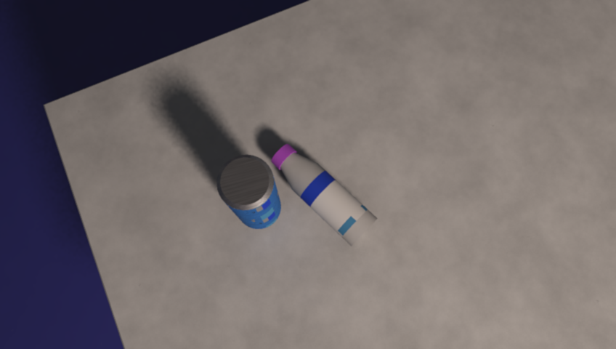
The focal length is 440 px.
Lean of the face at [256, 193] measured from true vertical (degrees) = 90°
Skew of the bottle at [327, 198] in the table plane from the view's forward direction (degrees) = 47°
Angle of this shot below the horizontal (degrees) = 75°
